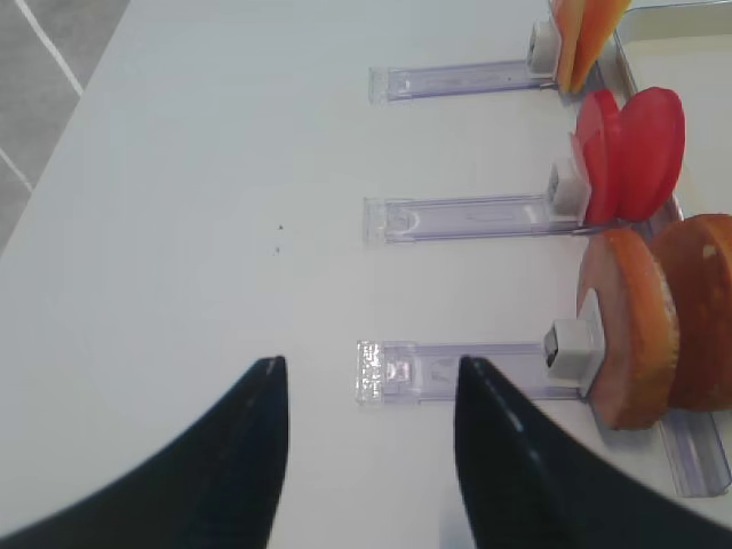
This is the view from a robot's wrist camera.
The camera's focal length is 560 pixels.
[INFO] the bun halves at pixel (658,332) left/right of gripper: right
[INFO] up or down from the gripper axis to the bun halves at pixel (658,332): down
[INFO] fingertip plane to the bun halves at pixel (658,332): 9.7 cm
